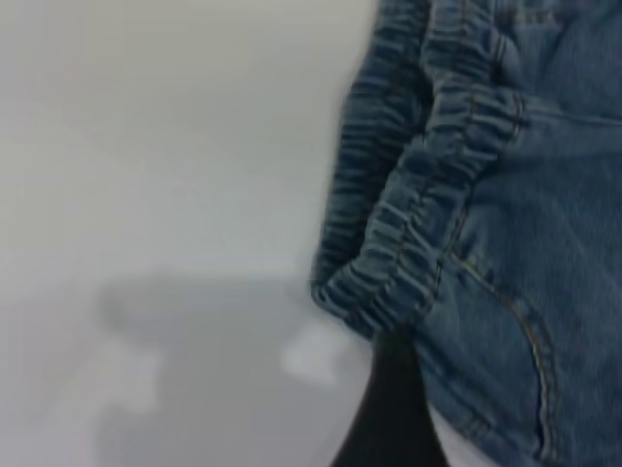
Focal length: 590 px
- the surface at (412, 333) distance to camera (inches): 10.8
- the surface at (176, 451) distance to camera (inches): 10.4
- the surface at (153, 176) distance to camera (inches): 10.9
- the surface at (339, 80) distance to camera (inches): 11.8
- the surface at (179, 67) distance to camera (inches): 11.3
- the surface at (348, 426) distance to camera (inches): 10.9
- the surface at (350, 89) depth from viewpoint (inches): 11.8
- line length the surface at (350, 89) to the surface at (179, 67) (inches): 3.3
